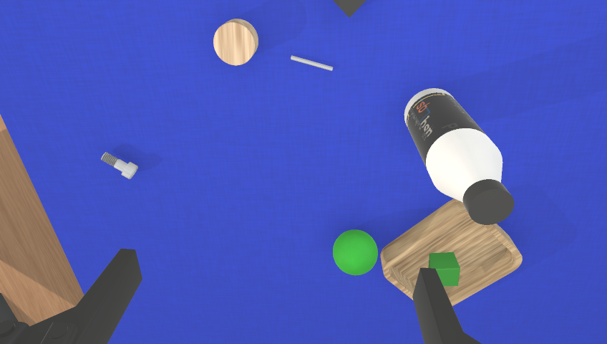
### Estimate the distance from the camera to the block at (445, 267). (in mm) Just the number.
485

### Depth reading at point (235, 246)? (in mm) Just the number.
529

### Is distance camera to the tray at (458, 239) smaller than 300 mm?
No

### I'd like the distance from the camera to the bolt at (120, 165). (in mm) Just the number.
457

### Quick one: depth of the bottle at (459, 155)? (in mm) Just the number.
291

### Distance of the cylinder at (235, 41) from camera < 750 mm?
Yes

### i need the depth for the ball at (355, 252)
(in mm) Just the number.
457

